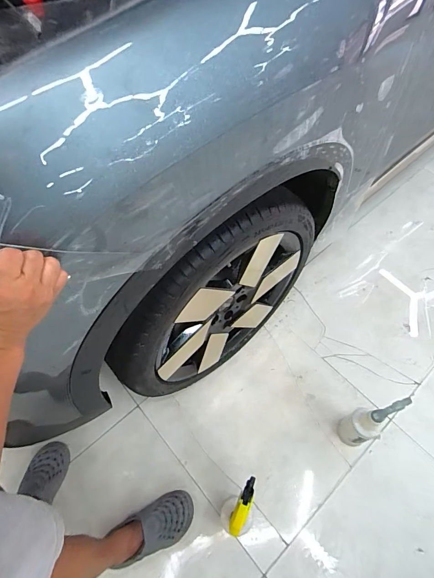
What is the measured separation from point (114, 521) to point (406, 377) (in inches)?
40.54

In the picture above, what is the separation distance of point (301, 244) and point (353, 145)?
11.71 inches

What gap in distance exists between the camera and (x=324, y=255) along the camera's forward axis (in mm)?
1413

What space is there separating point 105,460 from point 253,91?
1072 mm

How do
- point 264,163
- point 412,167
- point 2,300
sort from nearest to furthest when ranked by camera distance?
point 2,300 < point 264,163 < point 412,167

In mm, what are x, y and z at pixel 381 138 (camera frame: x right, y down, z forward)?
(421, -387, 857)

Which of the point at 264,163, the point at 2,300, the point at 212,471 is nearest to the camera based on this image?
the point at 2,300

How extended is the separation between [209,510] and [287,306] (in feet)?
2.398

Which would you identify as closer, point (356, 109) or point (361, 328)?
point (356, 109)

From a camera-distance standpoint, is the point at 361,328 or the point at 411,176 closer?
the point at 361,328

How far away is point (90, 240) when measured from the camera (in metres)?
0.424

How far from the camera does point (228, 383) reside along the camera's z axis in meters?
1.177

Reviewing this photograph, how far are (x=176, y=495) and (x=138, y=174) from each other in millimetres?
907

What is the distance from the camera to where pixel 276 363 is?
3.968ft

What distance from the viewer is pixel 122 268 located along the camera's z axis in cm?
48.4

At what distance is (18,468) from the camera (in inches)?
37.76

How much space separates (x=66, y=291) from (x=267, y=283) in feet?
2.153

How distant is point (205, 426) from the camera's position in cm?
111.7

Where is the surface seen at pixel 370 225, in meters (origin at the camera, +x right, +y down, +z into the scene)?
(0.694, -0.286, 1.516)

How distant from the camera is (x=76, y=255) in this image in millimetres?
424

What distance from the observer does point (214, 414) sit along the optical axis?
1.137 m

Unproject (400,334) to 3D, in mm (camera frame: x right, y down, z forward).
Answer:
(688, 171, 1259)
